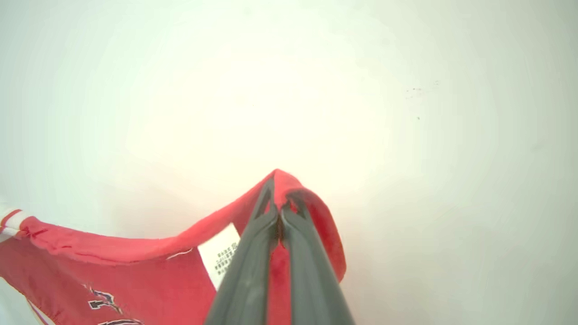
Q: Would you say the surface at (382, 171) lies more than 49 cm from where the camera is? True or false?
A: False
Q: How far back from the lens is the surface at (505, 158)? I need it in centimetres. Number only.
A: 22.2
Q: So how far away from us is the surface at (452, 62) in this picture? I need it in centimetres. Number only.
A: 22.8
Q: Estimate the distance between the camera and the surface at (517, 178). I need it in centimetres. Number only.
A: 22.1
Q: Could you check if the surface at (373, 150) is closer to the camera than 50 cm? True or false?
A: True
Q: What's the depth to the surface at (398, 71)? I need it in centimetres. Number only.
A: 25.0
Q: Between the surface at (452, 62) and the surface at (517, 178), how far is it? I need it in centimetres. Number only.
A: 14.0
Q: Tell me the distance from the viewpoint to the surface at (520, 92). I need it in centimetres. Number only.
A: 20.3
